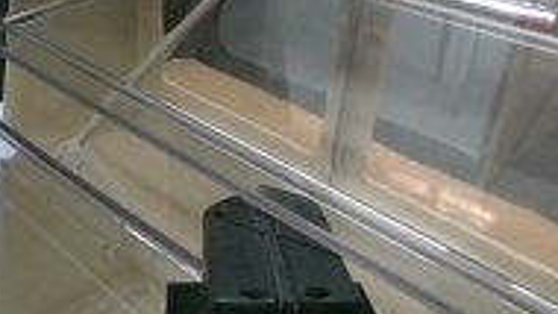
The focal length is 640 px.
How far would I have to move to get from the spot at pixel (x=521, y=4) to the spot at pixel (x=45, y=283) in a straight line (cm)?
28.8 cm

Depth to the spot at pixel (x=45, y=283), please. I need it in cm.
34.5 cm

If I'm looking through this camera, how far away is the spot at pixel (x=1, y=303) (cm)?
32.6 cm

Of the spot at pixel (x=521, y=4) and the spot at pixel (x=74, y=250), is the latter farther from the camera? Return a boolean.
true

